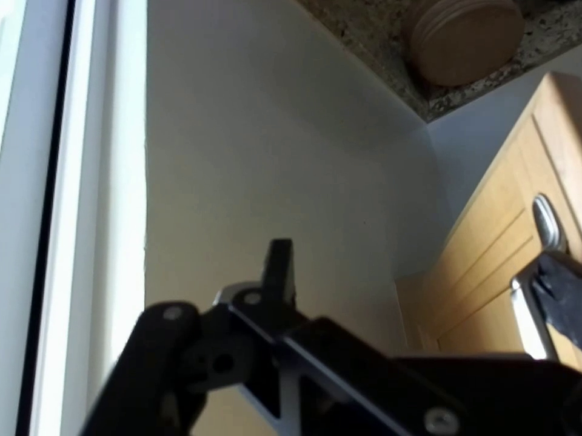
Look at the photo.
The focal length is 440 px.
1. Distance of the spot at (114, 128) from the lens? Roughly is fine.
35 centimetres
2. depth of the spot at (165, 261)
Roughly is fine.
29 centimetres
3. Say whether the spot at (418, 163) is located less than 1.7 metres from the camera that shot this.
yes
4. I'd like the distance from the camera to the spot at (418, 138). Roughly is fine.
80 centimetres
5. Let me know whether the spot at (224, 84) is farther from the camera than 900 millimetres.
no
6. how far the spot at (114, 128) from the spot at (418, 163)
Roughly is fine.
53 centimetres
